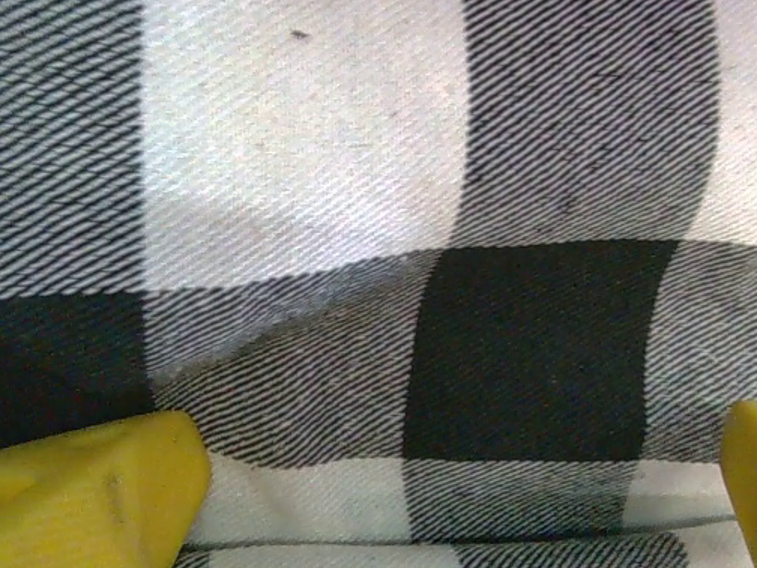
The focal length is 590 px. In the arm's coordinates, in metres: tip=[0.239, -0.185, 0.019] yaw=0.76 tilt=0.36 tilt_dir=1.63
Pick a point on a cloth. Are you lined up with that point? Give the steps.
Cloth: pixel (457, 487)
Spot straight below the gripper: (452, 433)
Offset right in the picture ≈ 0.001 m
Offset up in the picture ≈ -0.011 m
Picture right, in the arm's axes = (cos(yaw), sin(yaw)) = (cos(0.76), sin(0.76)) = (0.725, 0.689)
Picture up, in the arm's axes = (-sin(yaw), cos(yaw)) = (-0.689, 0.725)
Move = offset right * picture right + offset up * picture up = 0.001 * (0.725, 0.689) + (-0.011) * (-0.689, 0.725) = (0.008, -0.007) m
New position = tip + move = (0.239, -0.185) + (0.008, -0.007) = (0.247, -0.192) m
Distance to move = sqrt(0.008^2 + (-0.007)^2) = 0.011 m
Lined up (within 0.02 m)? 0.011 < 0.02, so yes
